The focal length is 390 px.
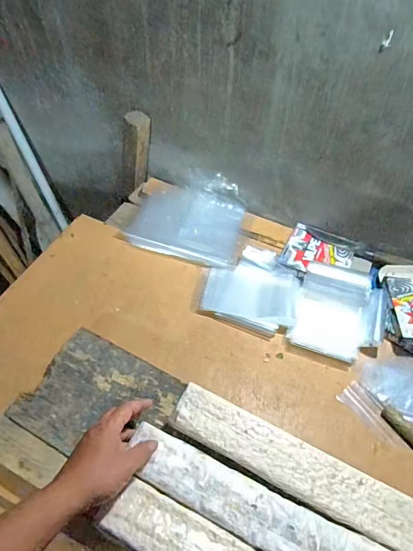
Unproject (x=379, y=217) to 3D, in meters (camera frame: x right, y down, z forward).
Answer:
(0.344, -0.116, 0.782)

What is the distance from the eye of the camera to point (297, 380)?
0.685m

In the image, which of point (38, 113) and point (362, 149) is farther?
point (38, 113)

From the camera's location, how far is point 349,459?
2.032ft

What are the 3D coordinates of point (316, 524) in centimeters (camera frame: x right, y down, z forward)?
(13.3, 30.1, 47.6)

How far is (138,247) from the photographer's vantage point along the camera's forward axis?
0.844 meters

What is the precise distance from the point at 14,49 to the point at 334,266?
88.2 centimetres

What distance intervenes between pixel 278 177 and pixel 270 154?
5.9 cm

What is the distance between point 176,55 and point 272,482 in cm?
72.0

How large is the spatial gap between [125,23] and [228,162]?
1.071ft

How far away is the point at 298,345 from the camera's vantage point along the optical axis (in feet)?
2.323

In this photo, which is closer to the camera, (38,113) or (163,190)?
(163,190)

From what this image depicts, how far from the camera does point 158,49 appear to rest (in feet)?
2.398

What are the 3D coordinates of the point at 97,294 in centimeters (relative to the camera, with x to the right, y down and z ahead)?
(-21.3, 3.7, 76.8)

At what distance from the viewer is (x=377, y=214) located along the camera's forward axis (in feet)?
2.562

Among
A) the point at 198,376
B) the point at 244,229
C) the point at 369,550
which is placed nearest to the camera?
the point at 369,550

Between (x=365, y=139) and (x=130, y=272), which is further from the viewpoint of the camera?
(x=130, y=272)

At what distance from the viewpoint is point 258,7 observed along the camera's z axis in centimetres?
60.4

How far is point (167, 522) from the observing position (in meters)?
0.479

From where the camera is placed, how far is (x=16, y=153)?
1.158m

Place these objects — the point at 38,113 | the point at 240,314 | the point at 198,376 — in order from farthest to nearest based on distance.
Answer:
the point at 38,113 > the point at 240,314 > the point at 198,376

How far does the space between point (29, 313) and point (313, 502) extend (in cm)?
55.7

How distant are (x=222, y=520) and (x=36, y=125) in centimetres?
105.7
